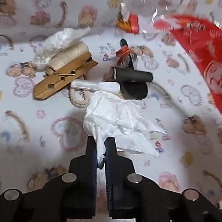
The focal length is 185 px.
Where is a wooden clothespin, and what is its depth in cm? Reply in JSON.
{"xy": [63, 78], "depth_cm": 18.2}
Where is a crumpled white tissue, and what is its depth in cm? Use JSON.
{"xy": [120, 117], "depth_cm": 12.6}
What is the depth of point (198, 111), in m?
0.212
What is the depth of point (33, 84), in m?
0.193
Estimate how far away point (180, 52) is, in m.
0.286
